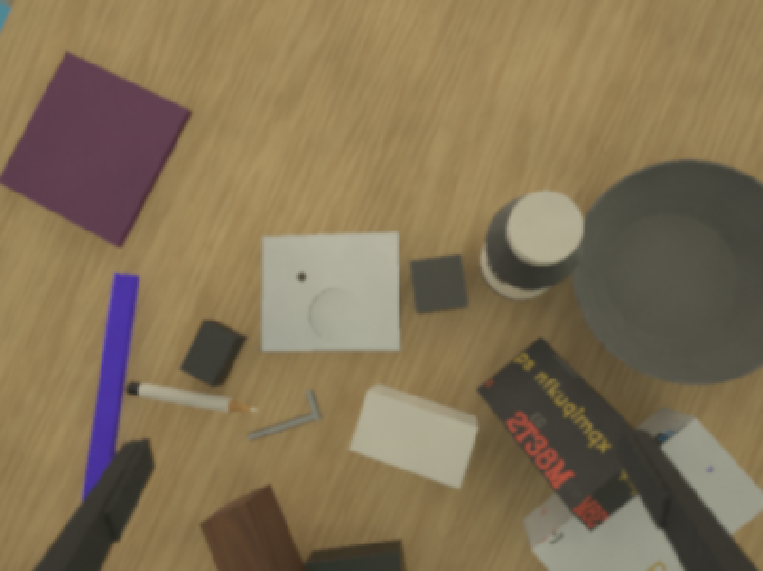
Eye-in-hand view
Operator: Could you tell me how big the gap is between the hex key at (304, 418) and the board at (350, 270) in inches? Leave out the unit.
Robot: 1
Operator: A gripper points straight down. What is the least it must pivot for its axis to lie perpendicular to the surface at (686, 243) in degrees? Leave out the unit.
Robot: 0
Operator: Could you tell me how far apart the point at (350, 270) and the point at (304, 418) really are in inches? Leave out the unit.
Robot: 4
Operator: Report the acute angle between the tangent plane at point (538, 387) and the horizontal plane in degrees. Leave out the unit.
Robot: 42
